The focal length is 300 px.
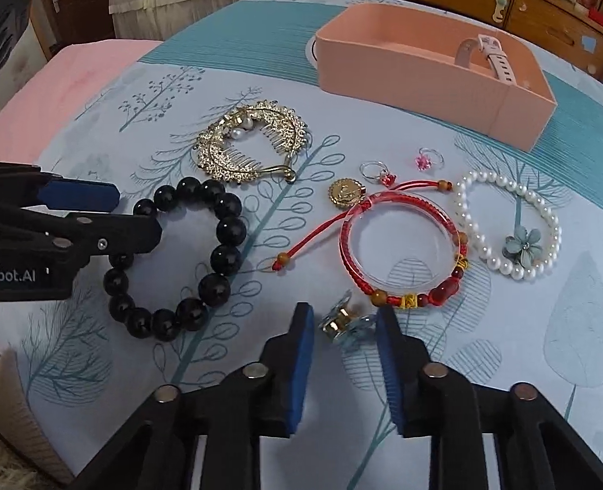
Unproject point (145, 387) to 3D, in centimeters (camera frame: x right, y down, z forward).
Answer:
(-8.0, 7.0, 12.4)

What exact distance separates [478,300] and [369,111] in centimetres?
14.9

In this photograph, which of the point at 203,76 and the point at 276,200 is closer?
the point at 276,200

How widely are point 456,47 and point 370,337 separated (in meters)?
0.303

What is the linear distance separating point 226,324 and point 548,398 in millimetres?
164

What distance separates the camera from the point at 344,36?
8.96 inches

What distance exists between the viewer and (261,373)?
7.9 centimetres

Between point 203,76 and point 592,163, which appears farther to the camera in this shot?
point 203,76

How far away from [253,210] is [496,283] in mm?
136

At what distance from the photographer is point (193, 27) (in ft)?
1.117

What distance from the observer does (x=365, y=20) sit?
0.804ft

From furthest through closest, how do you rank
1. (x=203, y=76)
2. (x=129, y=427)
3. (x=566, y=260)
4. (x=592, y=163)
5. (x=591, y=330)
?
1. (x=203, y=76)
2. (x=592, y=163)
3. (x=566, y=260)
4. (x=591, y=330)
5. (x=129, y=427)

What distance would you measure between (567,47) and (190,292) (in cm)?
105.0

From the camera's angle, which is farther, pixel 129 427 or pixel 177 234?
pixel 177 234

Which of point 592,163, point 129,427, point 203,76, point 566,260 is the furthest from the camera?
point 203,76

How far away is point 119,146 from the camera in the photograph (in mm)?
212

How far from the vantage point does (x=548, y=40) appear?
490 millimetres

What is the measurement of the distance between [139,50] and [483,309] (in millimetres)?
952

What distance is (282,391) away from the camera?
7.5 cm

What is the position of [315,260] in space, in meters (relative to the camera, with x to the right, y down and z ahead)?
(0.007, 0.008, 0.147)

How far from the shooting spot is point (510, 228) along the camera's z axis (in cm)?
14.3

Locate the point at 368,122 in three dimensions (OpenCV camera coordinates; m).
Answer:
(0.045, -0.085, 0.193)

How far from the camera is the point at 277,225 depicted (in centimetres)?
15.9
